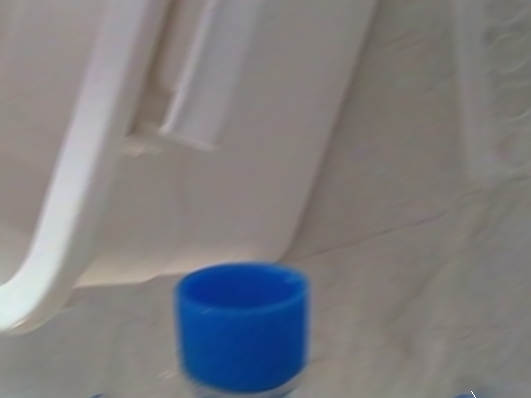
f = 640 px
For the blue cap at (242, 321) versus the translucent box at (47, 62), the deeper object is the translucent box.
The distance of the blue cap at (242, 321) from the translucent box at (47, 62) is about 16.0 inches.
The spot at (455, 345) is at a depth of 10.9 inches.
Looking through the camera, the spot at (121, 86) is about 6.4 inches away.
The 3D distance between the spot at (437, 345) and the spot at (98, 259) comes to 6.3 inches.
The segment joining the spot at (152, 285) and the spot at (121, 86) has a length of 8.7 inches.
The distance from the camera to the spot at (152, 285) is 14.4 inches.
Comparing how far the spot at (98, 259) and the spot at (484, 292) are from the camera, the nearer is the spot at (98, 259).
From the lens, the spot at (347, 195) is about 12.3 inches away.
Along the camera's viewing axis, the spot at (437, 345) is 11.0 inches out.
